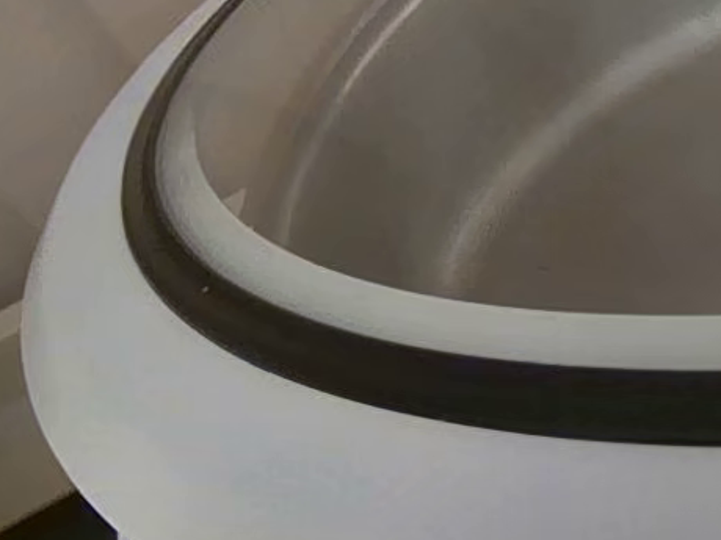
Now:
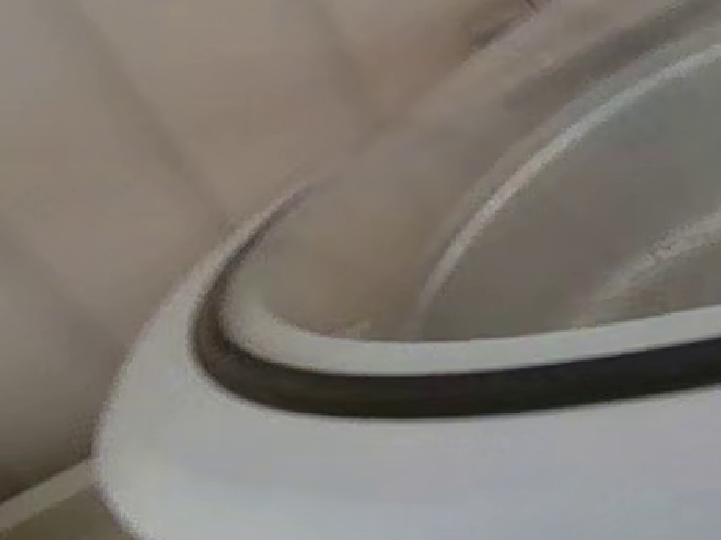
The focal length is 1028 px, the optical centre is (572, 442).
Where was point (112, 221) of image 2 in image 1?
out of view
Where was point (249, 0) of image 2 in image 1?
out of view
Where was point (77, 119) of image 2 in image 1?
out of view
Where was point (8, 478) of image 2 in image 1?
out of view
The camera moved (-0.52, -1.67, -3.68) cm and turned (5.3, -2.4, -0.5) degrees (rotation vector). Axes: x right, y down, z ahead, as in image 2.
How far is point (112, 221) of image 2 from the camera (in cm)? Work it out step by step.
In image 1: out of view, so can't triangulate
Depth: about 41.5 cm
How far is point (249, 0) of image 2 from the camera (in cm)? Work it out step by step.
In image 1: out of view, so can't triangulate
Depth: about 37.7 cm
